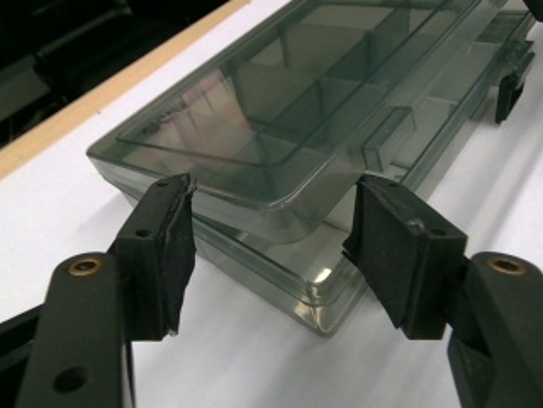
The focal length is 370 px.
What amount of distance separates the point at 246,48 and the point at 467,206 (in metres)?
0.150

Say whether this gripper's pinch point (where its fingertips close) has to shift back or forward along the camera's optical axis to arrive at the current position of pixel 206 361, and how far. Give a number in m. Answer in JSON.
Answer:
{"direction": "forward", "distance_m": 0.026}

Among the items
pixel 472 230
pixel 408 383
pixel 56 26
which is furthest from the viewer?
pixel 56 26

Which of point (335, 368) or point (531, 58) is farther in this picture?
point (531, 58)

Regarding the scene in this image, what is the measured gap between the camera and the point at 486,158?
180 millimetres

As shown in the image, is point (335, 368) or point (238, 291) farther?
point (238, 291)

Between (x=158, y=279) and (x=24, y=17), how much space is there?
40.70 inches

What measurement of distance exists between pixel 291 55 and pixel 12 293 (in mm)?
208

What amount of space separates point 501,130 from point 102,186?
0.746 ft

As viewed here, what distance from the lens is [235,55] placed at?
8.54 inches

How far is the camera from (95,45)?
108.0 cm

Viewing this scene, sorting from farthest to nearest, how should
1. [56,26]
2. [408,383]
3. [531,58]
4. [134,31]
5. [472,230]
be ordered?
[56,26], [134,31], [531,58], [472,230], [408,383]

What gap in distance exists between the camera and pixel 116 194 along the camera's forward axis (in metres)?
0.220

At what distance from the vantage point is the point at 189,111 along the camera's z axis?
195 millimetres

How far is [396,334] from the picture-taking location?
0.132m

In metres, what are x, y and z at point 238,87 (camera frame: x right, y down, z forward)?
(-0.019, -0.067, 0.211)

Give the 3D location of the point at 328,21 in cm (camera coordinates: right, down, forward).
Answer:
(3.6, -11.7, 23.9)

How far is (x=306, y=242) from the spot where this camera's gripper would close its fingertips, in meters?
0.057

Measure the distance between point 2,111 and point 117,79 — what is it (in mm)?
1267

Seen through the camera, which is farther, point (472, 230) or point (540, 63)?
point (540, 63)

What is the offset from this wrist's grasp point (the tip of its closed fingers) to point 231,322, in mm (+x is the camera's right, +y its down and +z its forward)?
(-19, 45, 35)

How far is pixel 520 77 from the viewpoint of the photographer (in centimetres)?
17.5

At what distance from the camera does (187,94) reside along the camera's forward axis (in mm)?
198

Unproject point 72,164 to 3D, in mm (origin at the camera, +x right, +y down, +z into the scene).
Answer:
(-143, -29, 254)

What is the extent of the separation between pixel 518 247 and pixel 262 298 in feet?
0.331

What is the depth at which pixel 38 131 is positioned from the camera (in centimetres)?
34.9

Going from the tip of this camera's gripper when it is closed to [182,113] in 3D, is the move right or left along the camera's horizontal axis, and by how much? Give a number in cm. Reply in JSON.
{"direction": "left", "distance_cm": 5.1}
